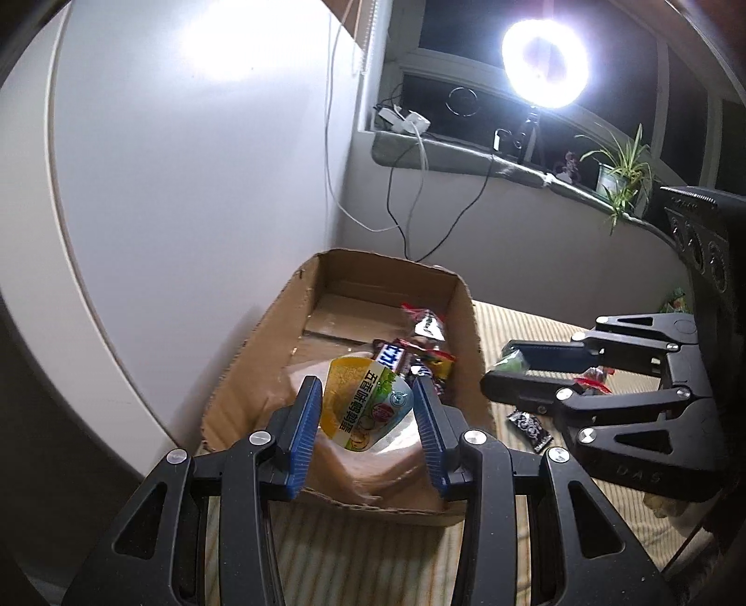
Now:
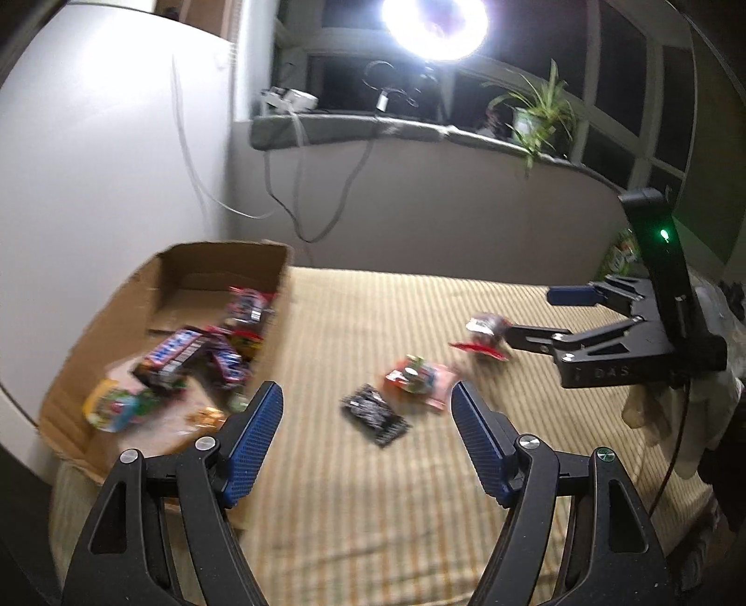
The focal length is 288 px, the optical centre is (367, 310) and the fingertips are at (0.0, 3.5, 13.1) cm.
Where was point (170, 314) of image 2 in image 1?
[327, 318]
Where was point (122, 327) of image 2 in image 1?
[285, 325]
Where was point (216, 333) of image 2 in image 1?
[412, 348]
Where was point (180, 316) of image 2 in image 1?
[338, 321]
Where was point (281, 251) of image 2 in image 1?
[453, 278]
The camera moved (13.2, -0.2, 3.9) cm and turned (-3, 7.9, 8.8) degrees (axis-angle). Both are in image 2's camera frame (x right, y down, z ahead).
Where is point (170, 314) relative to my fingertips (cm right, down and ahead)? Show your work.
Match in image 1: (327, 318)
Lens distortion: too large to triangulate
Depth by eye: about 26.4 cm
Right of the camera: about -21.7 cm
Down from the camera: about 0.5 cm
Offset = (right, down, depth) - fingertips = (-21.7, 0.5, 26.4) - (0.0, 3.5, 13.1) = (-21.7, -3.0, 13.3) cm
If I closed now, would that point be between the fingertips? no
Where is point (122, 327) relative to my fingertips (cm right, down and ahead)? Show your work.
Match in image 1: (285, 325)
Lens distortion: too large to triangulate
Depth by eye: about 20.3 cm
Right of the camera: about -23.7 cm
Down from the camera: about 1.7 cm
Offset = (right, down, depth) - fingertips = (-23.7, 1.7, 20.3) - (0.0, 3.5, 13.1) = (-23.7, -1.8, 7.2) cm
If I closed now, would that point be between the fingertips? no
